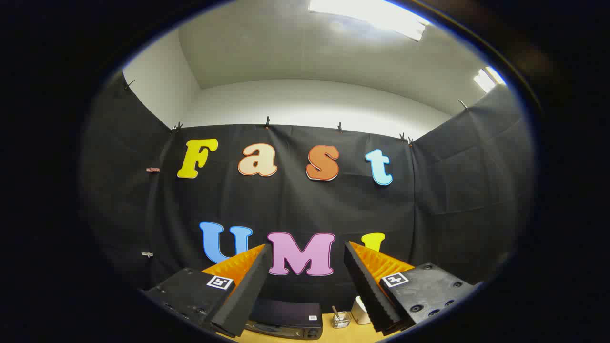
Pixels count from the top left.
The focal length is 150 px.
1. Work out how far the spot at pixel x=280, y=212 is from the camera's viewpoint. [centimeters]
74.5 centimeters
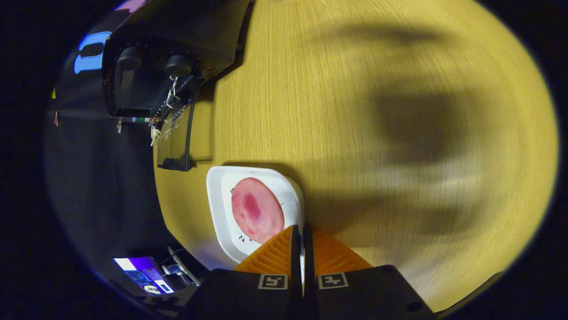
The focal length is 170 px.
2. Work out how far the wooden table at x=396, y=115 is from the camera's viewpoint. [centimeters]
10.2 centimeters
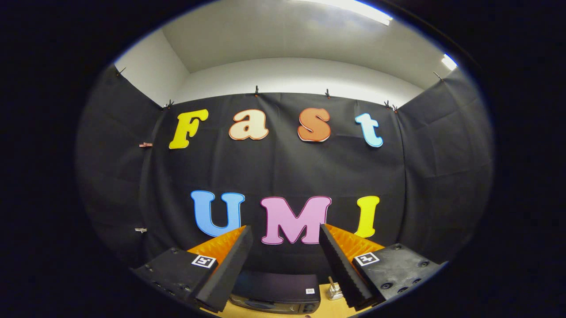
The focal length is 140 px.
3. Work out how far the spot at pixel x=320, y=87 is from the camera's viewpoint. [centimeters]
118.4 centimeters
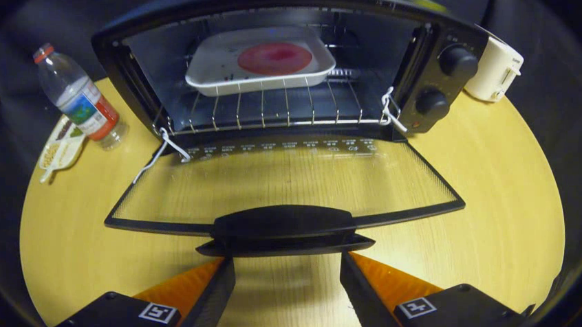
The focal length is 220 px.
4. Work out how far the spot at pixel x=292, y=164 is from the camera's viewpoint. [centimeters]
21.8 centimeters
